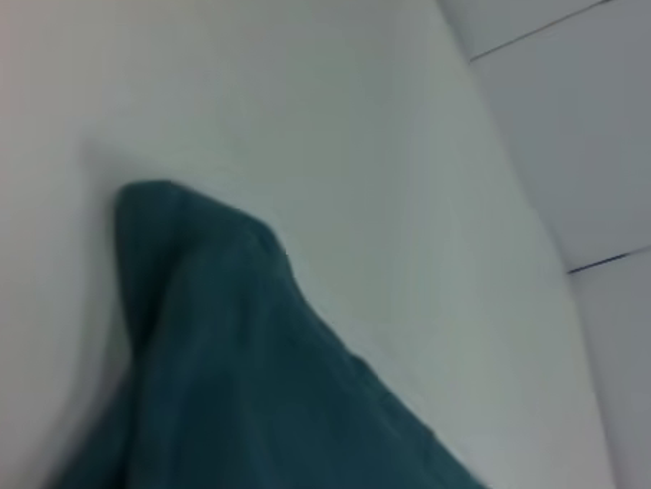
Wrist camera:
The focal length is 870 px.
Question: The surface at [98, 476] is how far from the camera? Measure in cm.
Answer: ~21.8 centimeters

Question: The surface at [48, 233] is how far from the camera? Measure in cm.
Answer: ~23.5 centimeters

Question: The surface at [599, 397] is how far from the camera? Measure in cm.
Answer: ~106.1 centimeters

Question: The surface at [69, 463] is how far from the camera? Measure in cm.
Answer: ~21.3 centimeters

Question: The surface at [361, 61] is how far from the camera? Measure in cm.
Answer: ~58.4 centimeters

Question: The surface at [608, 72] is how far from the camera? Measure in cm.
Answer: ~97.6 centimeters

